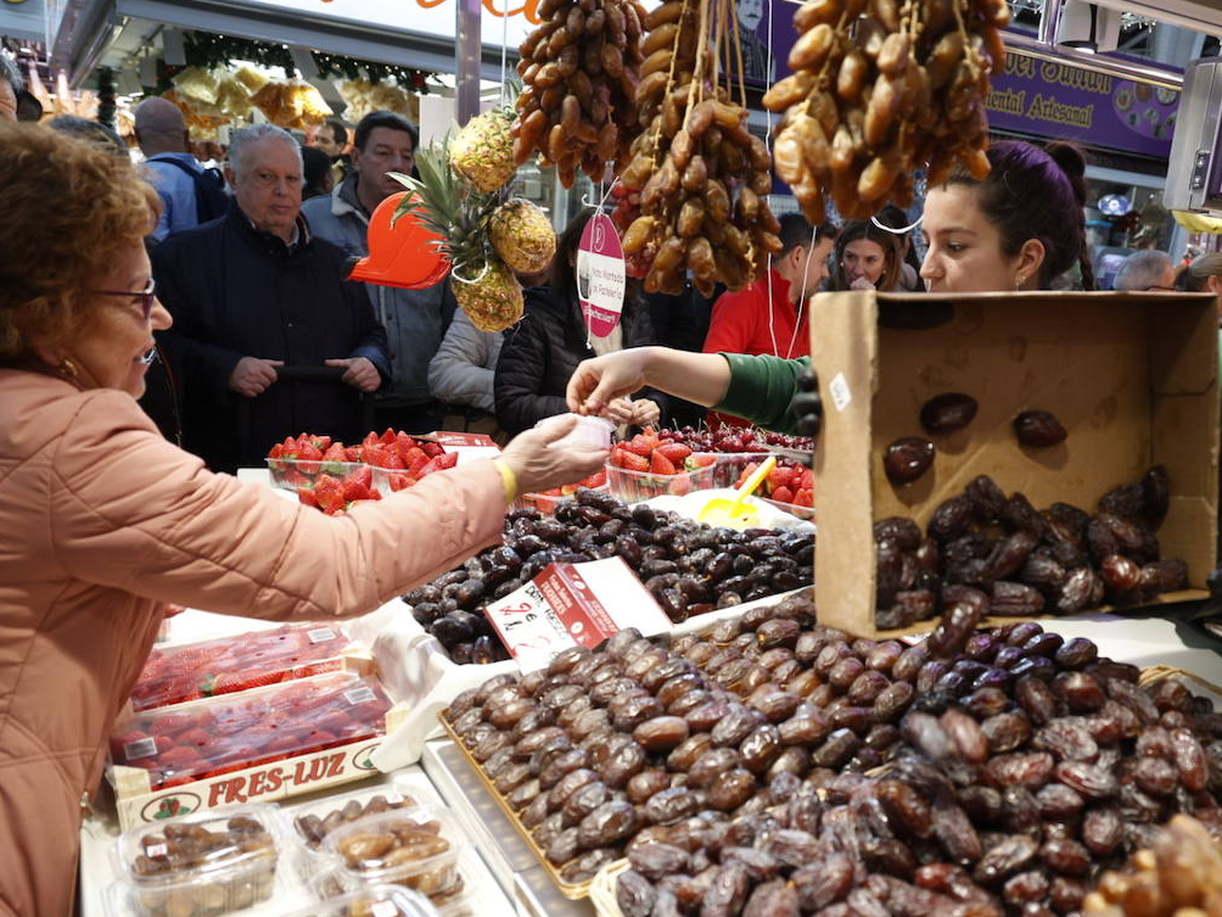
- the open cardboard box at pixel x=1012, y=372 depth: 1.08 meters
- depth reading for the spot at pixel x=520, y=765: 1.16 meters
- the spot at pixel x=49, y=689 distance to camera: 1.05 meters
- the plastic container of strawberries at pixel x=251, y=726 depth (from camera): 1.31 meters
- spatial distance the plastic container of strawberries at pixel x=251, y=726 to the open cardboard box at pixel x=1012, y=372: 0.88 meters
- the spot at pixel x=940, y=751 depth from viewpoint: 1.00 meters
